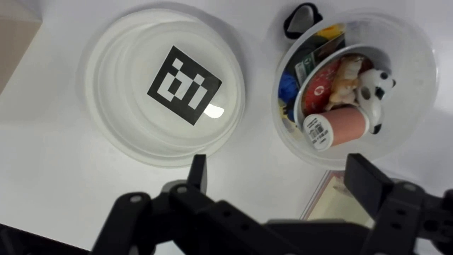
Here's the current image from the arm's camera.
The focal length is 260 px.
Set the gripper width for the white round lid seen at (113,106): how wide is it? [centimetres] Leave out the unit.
14.7
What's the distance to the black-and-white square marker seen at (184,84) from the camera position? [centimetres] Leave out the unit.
24.3
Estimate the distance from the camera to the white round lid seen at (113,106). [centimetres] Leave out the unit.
25.5
